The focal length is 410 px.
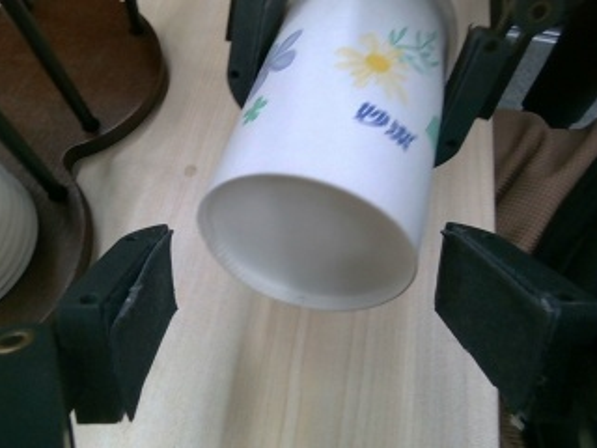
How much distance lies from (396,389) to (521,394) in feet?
0.329

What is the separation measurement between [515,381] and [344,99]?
63 millimetres

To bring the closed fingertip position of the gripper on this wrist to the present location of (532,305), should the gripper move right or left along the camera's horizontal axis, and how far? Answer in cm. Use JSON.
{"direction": "right", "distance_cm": 3.8}

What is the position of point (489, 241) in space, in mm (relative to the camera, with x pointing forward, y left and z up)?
(88, -40, -4)

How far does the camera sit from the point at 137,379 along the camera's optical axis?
75 millimetres

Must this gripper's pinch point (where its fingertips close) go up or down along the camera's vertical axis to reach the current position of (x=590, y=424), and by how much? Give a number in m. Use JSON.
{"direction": "down", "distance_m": 0.024}

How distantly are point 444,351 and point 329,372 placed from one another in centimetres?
5.0

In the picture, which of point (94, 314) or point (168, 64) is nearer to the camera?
point (94, 314)

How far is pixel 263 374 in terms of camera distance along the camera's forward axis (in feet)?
0.534

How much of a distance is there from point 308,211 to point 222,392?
0.105 m

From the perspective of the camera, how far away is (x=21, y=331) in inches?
2.41

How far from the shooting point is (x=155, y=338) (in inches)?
3.41

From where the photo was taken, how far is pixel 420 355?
17.3cm

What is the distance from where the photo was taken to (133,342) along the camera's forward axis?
73 mm

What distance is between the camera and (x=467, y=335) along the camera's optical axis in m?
0.090

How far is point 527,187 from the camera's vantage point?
10.54 inches

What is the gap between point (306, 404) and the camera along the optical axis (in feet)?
0.527

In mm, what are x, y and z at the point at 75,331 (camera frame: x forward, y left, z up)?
(62, 35, -17)

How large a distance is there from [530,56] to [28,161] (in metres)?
1.353

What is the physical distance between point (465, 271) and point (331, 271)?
0.101 ft

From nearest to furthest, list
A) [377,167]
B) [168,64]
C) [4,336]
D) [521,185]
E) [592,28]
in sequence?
1. [4,336]
2. [377,167]
3. [168,64]
4. [521,185]
5. [592,28]

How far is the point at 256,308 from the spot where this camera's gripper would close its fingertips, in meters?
0.068

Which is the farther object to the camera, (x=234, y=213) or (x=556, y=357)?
(x=234, y=213)

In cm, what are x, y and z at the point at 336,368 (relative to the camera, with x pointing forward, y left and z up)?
(16.7, -1.5, -5.9)

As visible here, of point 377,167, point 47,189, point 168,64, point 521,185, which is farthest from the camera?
point 521,185

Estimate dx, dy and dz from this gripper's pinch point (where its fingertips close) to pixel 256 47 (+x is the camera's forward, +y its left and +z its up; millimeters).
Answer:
(6, 13, 60)
